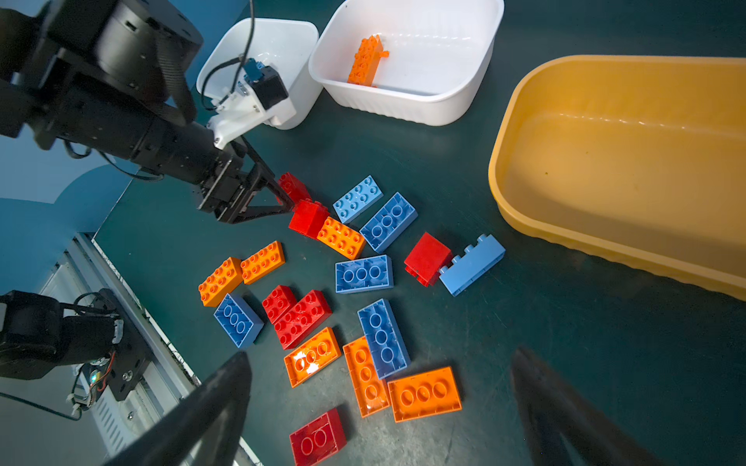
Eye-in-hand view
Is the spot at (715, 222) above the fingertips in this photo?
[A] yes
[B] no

[A]

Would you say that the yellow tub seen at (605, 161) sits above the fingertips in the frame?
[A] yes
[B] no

[A]

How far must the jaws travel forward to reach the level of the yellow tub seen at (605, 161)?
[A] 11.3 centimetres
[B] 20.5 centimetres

[B]

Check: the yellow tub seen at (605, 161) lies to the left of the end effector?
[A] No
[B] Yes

[A]

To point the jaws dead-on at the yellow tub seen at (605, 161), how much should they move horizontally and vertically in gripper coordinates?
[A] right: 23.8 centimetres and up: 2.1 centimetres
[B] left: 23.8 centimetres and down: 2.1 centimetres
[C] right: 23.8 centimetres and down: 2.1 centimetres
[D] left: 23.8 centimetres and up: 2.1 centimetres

[A]

